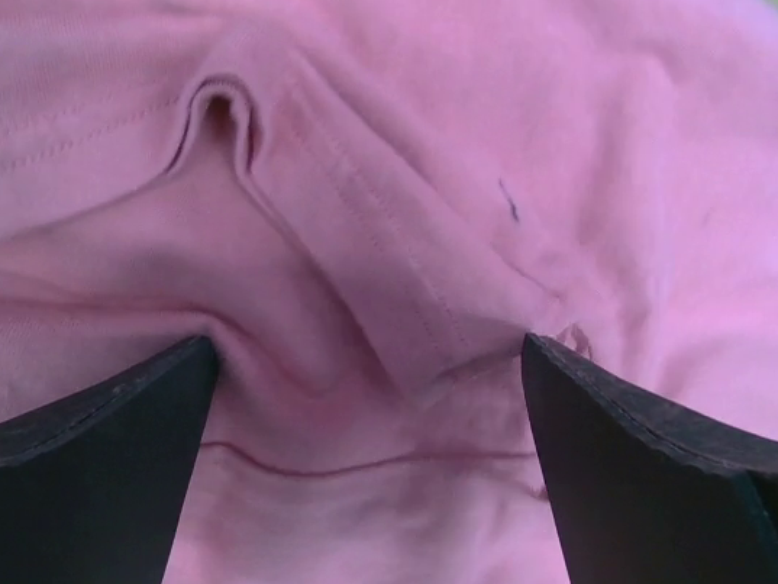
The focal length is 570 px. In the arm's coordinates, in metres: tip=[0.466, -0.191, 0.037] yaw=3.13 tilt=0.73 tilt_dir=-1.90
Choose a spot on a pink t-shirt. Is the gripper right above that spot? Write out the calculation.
Pink t-shirt: pixel (364, 157)
Going straight down, the gripper lands at: (366, 346)
Gap right in the picture ≈ -0.002 m
Gap up in the picture ≈ 0.049 m
Picture right, in the arm's axes = (cos(yaw), sin(yaw)) = (cos(3.13), sin(3.13)) = (-1.000, 0.012)
Picture up, in the arm's axes = (-sin(yaw), cos(yaw)) = (-0.012, -1.000)
Move = gap right * picture right + gap up * picture up = -0.002 * (-1.000, 0.012) + 0.049 * (-0.012, -1.000) = (0.001, -0.049) m
Goal = tip + move = (0.466, -0.191) + (0.001, -0.049) = (0.467, -0.240) m
Length of the move = sqrt(0.001^2 + (-0.049)^2) = 0.049 m
Lined up (within 0.02 m)? 0.049 >= 0.02, so no
